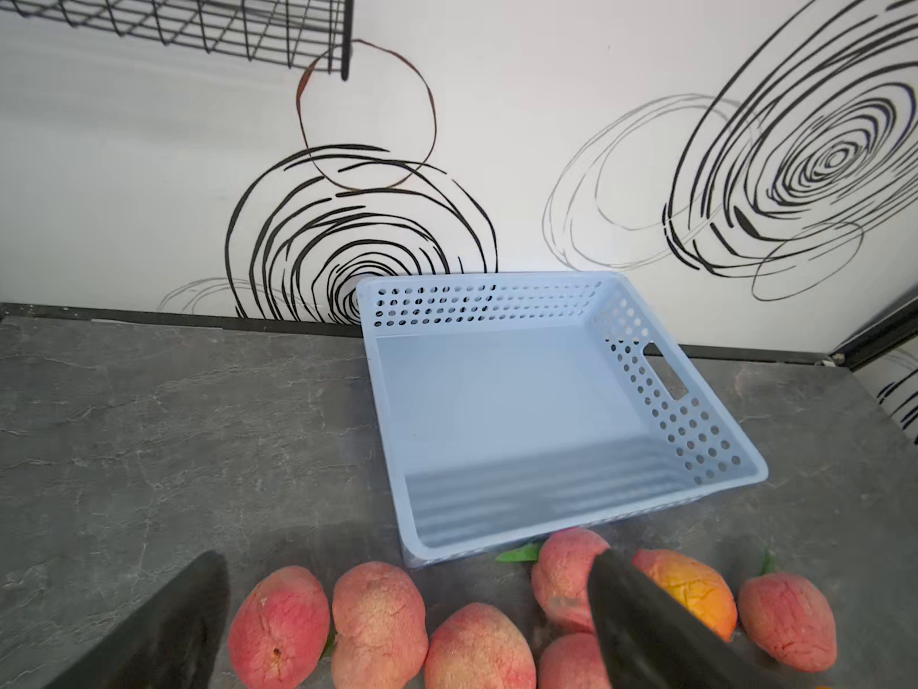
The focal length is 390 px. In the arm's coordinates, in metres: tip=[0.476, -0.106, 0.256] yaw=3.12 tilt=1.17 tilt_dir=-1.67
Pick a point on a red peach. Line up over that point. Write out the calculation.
Red peach: pixel (560, 572)
Where the gripper would land: (349, 643)
Gap right in the picture ≈ 0.154 m
Gap up in the picture ≈ 0.043 m
Picture right, in the arm's axes = (cos(yaw), sin(yaw)) = (cos(3.12), sin(3.12)) = (-1.000, 0.022)
Picture up, in the arm's axes = (-sin(yaw), cos(yaw)) = (-0.022, -1.000)
Move = gap right × picture right + gap up × picture up = 0.154 × (-1.000, 0.022) + 0.043 × (-0.022, -1.000) = (-0.155, -0.040) m
Target = tip + move = (0.476, -0.106) + (-0.155, -0.040) = (0.321, -0.146) m
Distance to move = √((-0.155)² + (-0.040)²) = 0.160 m
Lined up already (within 0.02 m)? 0.160 ≥ 0.02, so no
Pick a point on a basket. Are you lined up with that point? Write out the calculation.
Basket: pixel (545, 429)
Where the gripper would land: (349, 643)
Gap right in the picture ≈ 0.199 m
Gap up in the picture ≈ 0.185 m
Picture right, in the arm's axes = (cos(yaw), sin(yaw)) = (cos(3.12), sin(3.12)) = (-1.000, 0.022)
Picture up, in the arm's axes = (-sin(yaw), cos(yaw)) = (-0.022, -1.000)
Move = gap right × picture right + gap up × picture up = 0.199 × (-1.000, 0.022) + 0.185 × (-0.022, -1.000) = (-0.203, -0.181) m
Target = tip + move = (0.476, -0.106) + (-0.203, -0.181) = (0.273, -0.287) m
Distance to move = √((-0.203)² + (-0.181)²) = 0.272 m
Lined up (within 0.02 m)? 0.272 ≥ 0.02, so no
